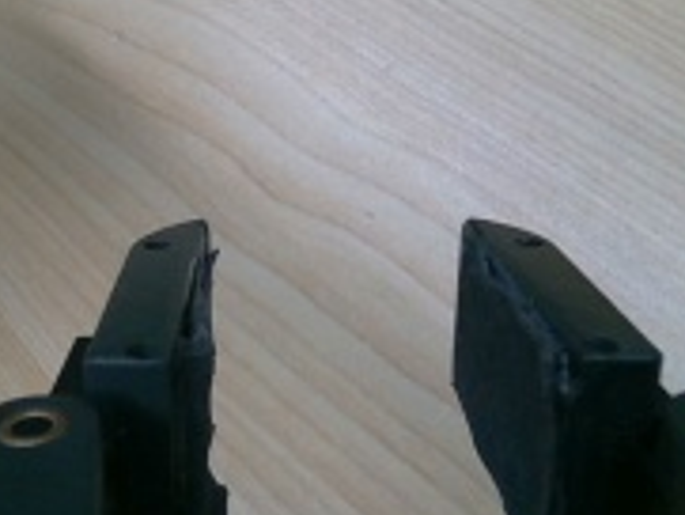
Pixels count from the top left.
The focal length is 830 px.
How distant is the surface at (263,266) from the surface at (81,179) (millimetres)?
About 56 millimetres
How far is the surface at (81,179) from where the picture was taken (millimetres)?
About 211 millimetres
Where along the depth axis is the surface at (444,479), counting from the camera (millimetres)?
About 175 millimetres
